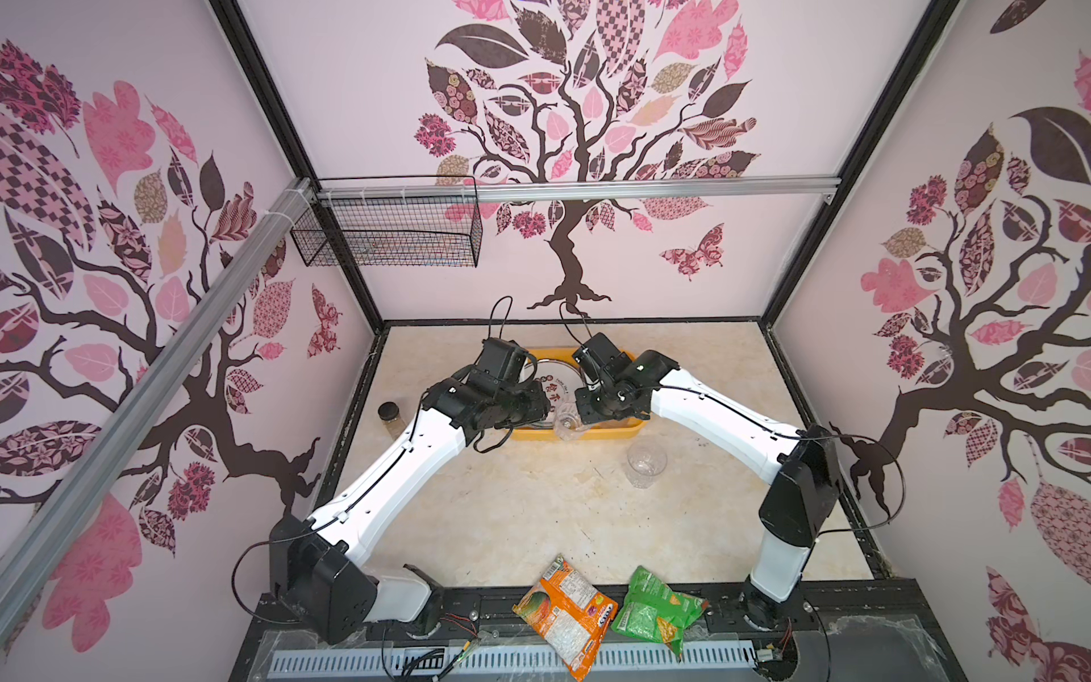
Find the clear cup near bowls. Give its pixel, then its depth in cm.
(645, 462), 94.4 cm
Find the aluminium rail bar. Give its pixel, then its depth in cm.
(124, 433), 50.8 cm
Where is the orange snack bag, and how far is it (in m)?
(572, 615), 0.730 m
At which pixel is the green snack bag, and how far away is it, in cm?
(652, 611), 71.3 cm
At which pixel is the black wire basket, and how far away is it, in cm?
(435, 221), 96.3 cm
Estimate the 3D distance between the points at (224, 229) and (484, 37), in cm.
56.6
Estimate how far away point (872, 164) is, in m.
0.87
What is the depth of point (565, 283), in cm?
119.2
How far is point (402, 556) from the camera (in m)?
0.83
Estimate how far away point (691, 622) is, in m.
0.71
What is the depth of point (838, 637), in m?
0.73
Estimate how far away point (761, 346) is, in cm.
118.7
